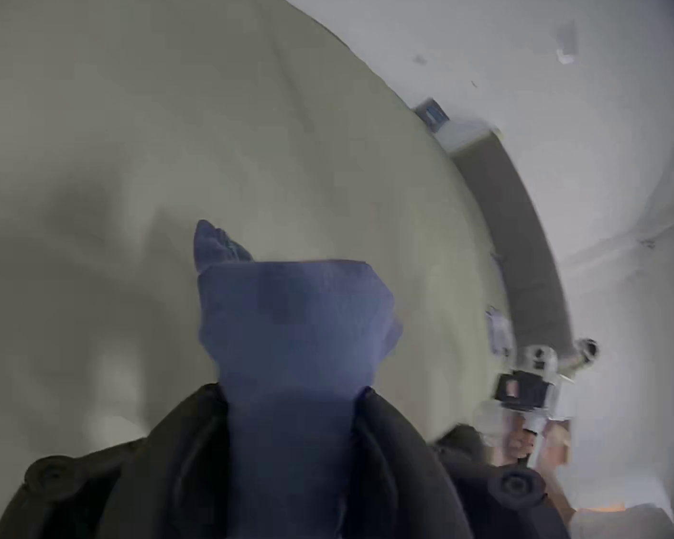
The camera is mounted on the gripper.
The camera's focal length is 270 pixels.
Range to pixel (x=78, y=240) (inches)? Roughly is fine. The distance between the lens and pixel (x=78, y=240) is 4 in.
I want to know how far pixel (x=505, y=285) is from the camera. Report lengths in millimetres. The depth of pixel (x=505, y=285) is 1063 mm.
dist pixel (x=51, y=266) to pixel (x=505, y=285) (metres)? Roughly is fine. The vector from pixel (x=51, y=266) to pixel (x=505, y=285) has a length of 1.33 m.
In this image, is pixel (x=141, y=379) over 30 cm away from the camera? No.
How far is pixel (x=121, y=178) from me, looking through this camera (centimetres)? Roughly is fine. The z-distance from the camera to pixel (x=121, y=178) is 14 cm.
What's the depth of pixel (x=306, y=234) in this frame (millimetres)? Measured from the camera, pixel (x=306, y=234) is 257 mm away.
